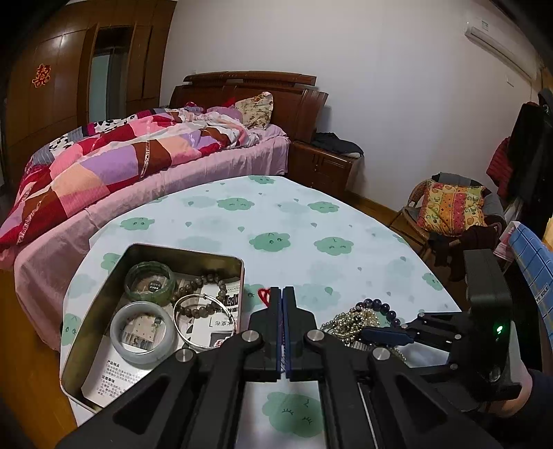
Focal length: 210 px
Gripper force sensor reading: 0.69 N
[request] What's the camera's distance to point (314, 394)? A rough figure will do. Don't use digits.
[reply] sixteen centimetres
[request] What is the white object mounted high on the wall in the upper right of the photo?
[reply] It is a wall-mounted air conditioning unit.
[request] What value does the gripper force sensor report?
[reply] The gripper force sensor reports 0.69 N.
[request] For this image, determine the depth of the point at (276, 214). A rough figure will do. Don't use digits.
[reply] forty centimetres
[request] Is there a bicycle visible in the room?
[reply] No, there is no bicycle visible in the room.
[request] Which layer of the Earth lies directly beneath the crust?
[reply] The mantle lies directly beneath the Earth's crust.
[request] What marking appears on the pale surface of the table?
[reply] The surface is marked with scattered green, leaf-like patches.
[request] What depth does the camera see the bed at (138, 162) at? A rough figure will do. Don't use digits.
[reply] seventy-two centimetres
